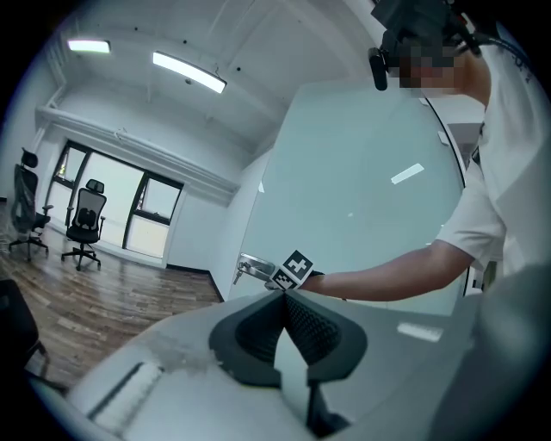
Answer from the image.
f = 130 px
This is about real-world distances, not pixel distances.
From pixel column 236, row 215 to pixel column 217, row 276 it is 1.13 m.
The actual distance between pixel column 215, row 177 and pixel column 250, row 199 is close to 1.01 m.
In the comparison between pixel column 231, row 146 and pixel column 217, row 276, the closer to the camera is pixel column 217, row 276.
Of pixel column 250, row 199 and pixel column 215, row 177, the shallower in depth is pixel column 250, row 199.
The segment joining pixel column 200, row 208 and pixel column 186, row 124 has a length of 1.77 m.
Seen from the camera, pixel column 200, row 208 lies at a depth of 2.40 m.
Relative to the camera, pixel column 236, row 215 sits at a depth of 2.13 m.
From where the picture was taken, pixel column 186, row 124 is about 1.91 m away.
